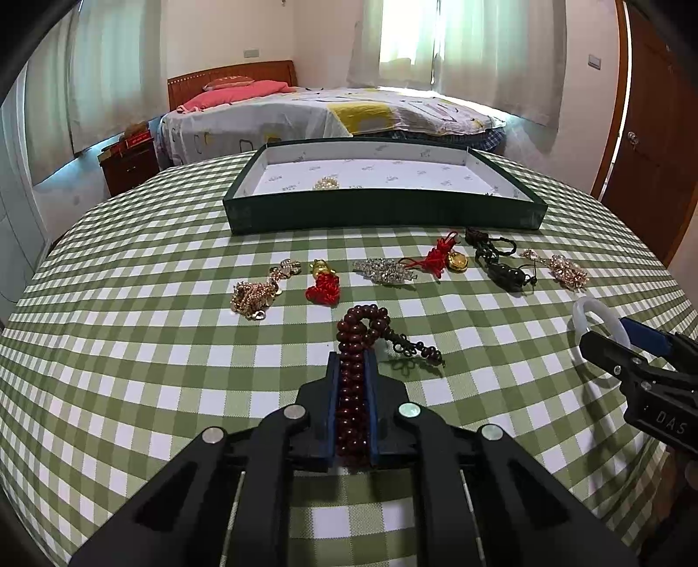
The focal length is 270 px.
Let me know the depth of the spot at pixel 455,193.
21.1cm

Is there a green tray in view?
yes

